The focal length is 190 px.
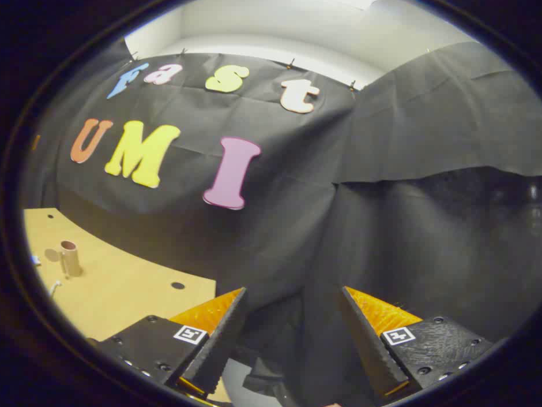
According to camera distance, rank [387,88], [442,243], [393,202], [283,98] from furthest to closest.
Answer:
[283,98], [387,88], [393,202], [442,243]

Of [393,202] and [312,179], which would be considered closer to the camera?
[393,202]

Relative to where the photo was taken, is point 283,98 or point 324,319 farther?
point 283,98

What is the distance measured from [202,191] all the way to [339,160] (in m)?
0.646

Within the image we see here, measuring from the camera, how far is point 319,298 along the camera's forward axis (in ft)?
2.042

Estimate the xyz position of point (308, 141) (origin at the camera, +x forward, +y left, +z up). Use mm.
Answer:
(830, -170, 340)

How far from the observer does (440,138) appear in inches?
12.63

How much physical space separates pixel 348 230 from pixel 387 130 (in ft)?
1.558

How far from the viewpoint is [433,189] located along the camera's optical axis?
0.350 m

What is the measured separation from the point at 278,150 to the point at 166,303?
78.3 cm

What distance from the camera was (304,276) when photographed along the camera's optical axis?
2.523ft

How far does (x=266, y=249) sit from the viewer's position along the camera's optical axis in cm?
76.2

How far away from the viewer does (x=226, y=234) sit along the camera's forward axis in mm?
729

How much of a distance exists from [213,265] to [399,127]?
3.111 feet

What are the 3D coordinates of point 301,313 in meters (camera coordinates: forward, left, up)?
(0.684, -0.119, -0.553)

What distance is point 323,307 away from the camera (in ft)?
1.886

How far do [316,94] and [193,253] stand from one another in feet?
3.555

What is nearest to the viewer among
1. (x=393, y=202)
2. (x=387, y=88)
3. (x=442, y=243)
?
(x=442, y=243)

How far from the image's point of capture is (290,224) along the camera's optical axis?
2.586ft

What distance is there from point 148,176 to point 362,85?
1383mm

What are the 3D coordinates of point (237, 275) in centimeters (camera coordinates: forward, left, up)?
(72.4, 15.2, -34.2)

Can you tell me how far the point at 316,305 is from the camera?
24.31 inches

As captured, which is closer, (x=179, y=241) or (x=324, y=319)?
(x=324, y=319)
